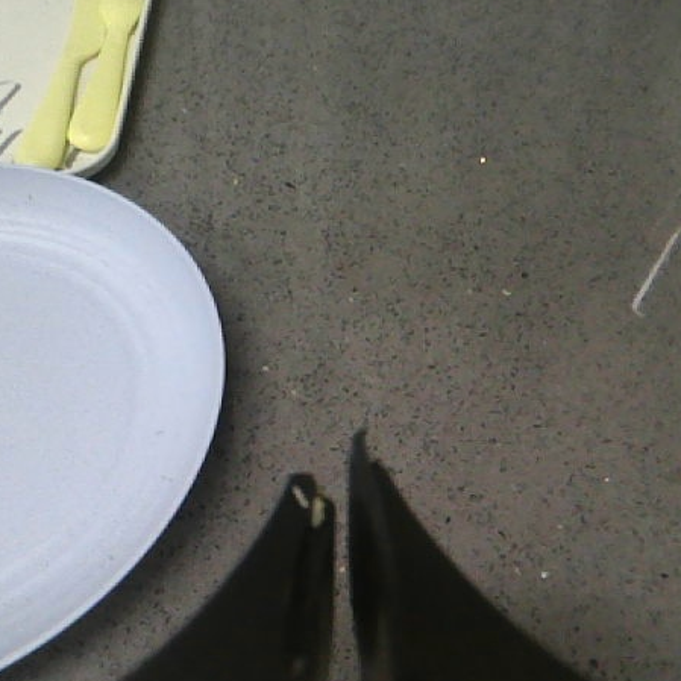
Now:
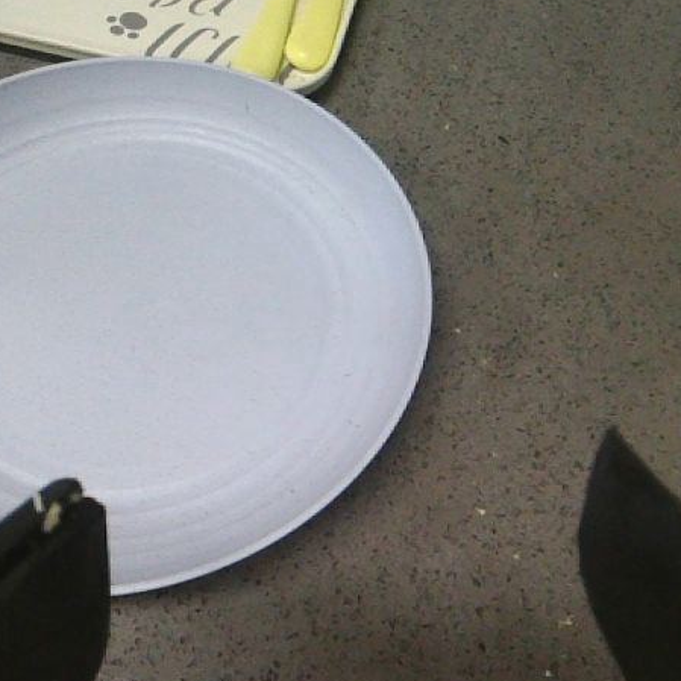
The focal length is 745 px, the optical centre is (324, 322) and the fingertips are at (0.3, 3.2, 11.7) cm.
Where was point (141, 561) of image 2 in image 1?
out of view
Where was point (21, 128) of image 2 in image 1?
out of view
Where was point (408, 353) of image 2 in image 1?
[207, 401]
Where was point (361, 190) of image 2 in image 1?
[151, 255]
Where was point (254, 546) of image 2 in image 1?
[65, 621]
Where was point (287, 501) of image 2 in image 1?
[106, 568]
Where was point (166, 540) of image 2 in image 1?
out of view
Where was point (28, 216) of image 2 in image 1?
out of view
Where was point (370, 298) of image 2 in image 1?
[173, 354]
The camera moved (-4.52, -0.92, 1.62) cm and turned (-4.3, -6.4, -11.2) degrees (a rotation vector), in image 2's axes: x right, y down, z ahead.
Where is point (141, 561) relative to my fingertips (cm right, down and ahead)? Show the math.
Same point in image 1: out of view, so can't triangulate
Depth ≈ 23.5 cm
Right of the camera = (x - centre x) · depth / focal length = (141 - 324) · 23.5 / 745 = -5.8 cm
Down from the camera = (y - centre y) · depth / focal length = (561 - 322) · 23.5 / 745 = 7.5 cm
Offset = (right, down, depth) - fingertips = (-5.8, 7.5, 23.5) - (0.3, 3.2, 11.7) = (-6.1, 4.3, 11.8) cm
Would closing now pinch that exact spot? no
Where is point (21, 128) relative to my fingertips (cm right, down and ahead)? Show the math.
Same point in image 1: out of view, so can't triangulate
Depth ≈ 32.1 cm
Right of the camera ≈ -12.9 cm
Down from the camera ≈ -8.3 cm
Offset = (right, down, depth) - fingertips = (-12.9, -8.3, 32.1) - (0.3, 3.2, 11.7) = (-13.2, -11.5, 20.4) cm
Would closing now pinch that exact spot? no
